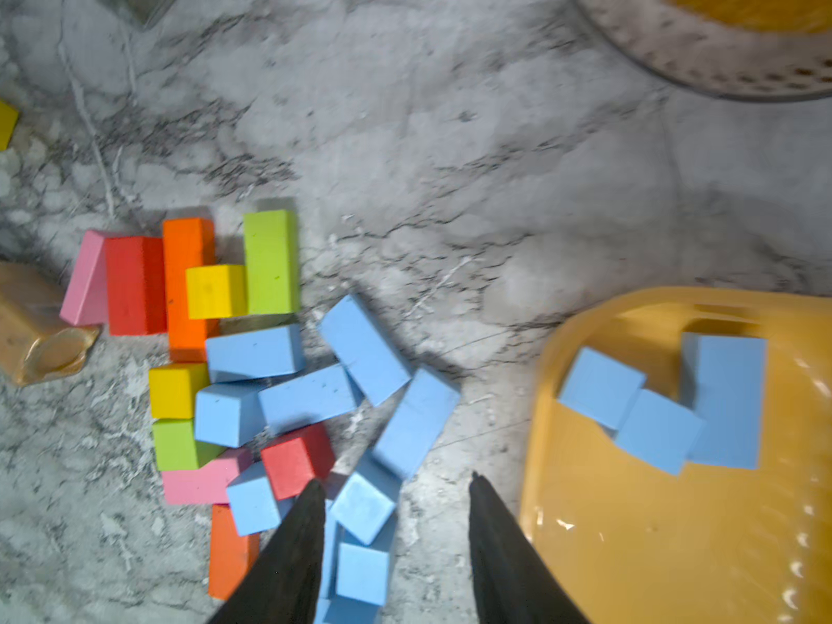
Considering the blue cube at (x=603, y=384) and the yellow tray at (x=780, y=542), which is farther from the gripper's fingertip position?
Options: the blue cube | the yellow tray
the yellow tray
which object is farther from the fingertips, the yellow block at (x=177, y=382) or the blue block at (x=377, y=367)? just the name please.
Options: the yellow block | the blue block
the yellow block
